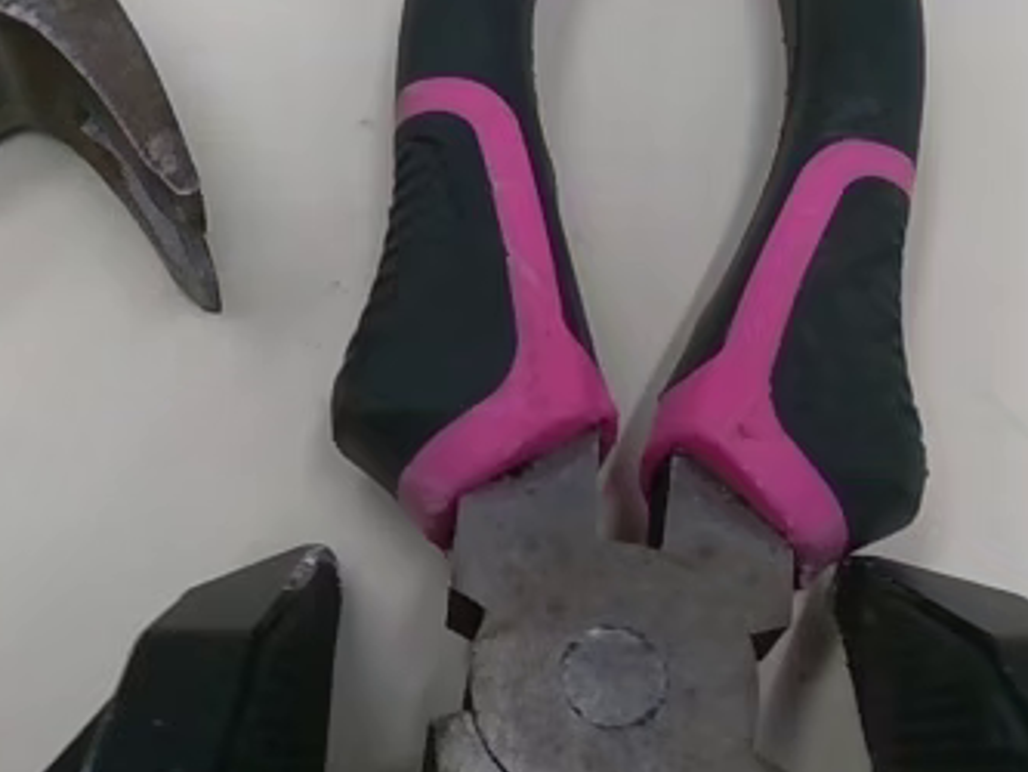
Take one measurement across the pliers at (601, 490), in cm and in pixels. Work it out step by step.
Physical size: about 4.2 cm
Opposite edges: (393, 490), (921, 490)
Apparent size = 921 - 393 = 528 px
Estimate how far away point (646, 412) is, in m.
0.114
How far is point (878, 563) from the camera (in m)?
0.100
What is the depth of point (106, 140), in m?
0.110
